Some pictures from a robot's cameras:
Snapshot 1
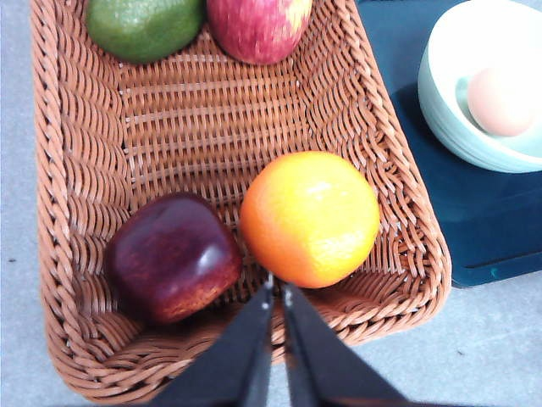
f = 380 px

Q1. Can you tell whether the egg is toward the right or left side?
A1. right

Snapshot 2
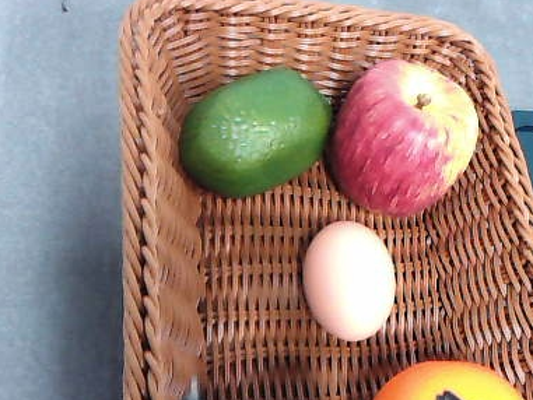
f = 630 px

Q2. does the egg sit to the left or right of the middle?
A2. right

